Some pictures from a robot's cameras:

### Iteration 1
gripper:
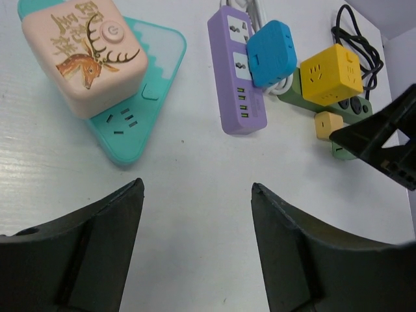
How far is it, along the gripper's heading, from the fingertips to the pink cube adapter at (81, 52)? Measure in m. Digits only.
0.061


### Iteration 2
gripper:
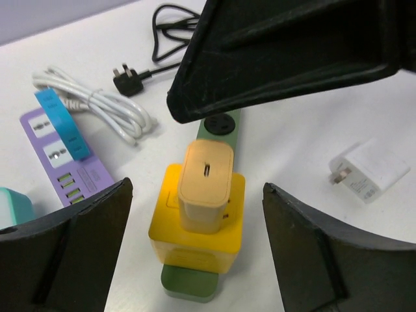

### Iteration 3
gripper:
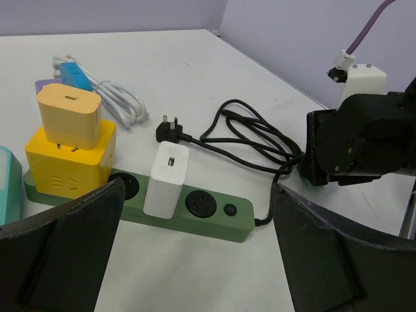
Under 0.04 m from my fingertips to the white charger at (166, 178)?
no

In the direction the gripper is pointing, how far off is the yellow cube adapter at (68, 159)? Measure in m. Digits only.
0.048

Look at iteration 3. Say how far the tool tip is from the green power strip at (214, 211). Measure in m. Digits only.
0.146

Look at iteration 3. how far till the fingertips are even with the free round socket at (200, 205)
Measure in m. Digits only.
0.060

